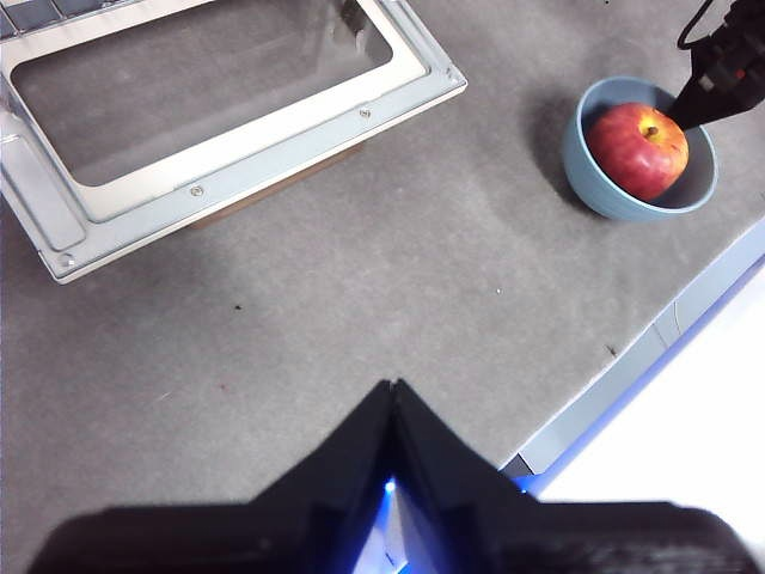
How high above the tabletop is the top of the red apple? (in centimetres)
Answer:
6.4 centimetres.
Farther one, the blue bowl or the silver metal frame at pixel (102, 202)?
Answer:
The blue bowl.
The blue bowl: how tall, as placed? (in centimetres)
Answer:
5.8 centimetres.
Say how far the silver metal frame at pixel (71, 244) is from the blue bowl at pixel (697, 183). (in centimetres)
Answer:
42.6 centimetres.
